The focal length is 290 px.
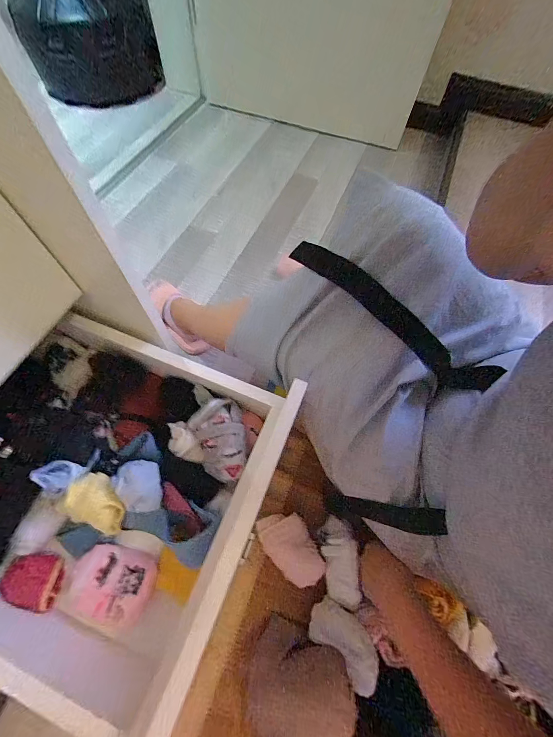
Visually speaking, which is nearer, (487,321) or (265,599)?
(487,321)

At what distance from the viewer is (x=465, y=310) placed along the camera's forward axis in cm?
35.4

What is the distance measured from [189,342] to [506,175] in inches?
24.92

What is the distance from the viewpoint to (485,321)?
14.08 inches

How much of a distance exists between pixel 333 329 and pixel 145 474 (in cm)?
32.1

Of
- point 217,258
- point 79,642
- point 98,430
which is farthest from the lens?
point 217,258

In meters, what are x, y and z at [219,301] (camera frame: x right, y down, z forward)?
(-0.159, -0.186, 0.818)

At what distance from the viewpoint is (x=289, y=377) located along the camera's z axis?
1.344ft

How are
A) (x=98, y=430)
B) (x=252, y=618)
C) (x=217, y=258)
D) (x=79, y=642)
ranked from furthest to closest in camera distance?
(x=217, y=258) → (x=98, y=430) → (x=252, y=618) → (x=79, y=642)

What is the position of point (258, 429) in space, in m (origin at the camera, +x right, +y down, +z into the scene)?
(-0.028, 0.096, 0.459)

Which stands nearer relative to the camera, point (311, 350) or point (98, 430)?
point (311, 350)

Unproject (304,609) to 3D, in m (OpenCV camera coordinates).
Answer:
(0.040, 0.346, 0.419)

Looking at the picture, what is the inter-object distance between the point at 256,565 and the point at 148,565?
0.16 meters

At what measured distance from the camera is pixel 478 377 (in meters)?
0.34

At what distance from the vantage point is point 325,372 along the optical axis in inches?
15.14

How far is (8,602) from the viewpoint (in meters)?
0.36

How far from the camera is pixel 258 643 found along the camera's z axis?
15.51 inches

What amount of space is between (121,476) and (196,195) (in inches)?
40.67

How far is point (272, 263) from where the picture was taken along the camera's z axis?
33.14 inches

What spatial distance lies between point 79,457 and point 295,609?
1.276ft

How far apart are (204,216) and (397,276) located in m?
1.05

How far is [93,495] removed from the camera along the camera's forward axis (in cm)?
38.8
